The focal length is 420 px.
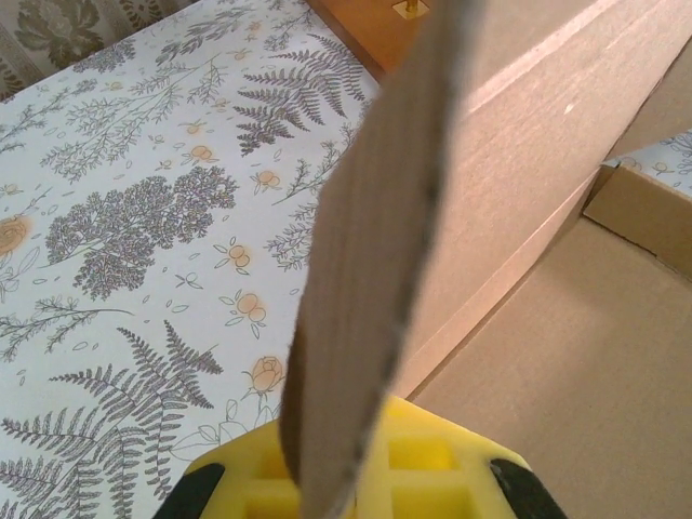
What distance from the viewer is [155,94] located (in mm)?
346

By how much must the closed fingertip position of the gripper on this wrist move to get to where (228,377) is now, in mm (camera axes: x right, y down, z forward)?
(-68, 30, 137)

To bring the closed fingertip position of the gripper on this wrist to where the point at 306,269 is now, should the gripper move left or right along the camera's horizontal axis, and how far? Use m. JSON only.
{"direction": "left", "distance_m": 0.028}

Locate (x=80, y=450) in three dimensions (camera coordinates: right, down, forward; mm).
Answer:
(-140, 99, 217)

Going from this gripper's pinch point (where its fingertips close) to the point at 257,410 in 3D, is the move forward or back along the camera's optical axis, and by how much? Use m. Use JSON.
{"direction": "forward", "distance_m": 0.127}

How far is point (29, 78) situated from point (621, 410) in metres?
0.510

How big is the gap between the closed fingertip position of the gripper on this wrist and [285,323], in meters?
0.154

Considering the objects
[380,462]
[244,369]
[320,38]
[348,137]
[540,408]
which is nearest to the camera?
[380,462]

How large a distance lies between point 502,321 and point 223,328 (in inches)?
6.20

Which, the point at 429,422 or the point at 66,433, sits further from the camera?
the point at 66,433

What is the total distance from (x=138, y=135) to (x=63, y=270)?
0.119m

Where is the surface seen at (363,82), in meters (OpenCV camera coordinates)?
(0.011, -0.142, 0.337)

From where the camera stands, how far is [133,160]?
1.024 feet

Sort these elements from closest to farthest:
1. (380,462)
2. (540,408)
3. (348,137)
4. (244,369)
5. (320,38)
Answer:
(380,462), (540,408), (244,369), (348,137), (320,38)

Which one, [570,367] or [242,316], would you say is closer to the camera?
[570,367]

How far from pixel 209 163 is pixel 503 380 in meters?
0.241

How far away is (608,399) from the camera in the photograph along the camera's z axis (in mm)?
207

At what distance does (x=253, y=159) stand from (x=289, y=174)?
31 millimetres

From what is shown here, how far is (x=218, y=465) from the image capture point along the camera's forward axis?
6.3 centimetres

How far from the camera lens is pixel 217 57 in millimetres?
364

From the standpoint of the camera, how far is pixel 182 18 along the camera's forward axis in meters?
0.396

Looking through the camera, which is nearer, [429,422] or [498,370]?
[429,422]

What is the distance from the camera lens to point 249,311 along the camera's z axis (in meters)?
0.248

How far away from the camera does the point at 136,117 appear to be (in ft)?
1.098

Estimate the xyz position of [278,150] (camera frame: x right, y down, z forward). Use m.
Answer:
(-0.052, -0.080, 0.307)

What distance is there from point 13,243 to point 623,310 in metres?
0.384

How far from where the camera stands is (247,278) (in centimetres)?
25.9
